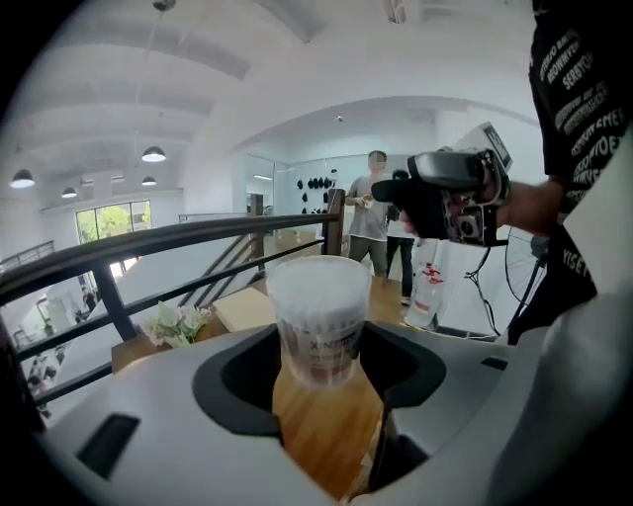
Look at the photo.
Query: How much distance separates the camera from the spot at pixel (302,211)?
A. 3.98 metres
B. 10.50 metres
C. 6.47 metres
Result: A
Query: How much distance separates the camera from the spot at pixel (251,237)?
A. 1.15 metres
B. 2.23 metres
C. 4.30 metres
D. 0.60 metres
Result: B
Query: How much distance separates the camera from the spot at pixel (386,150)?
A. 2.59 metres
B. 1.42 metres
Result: A
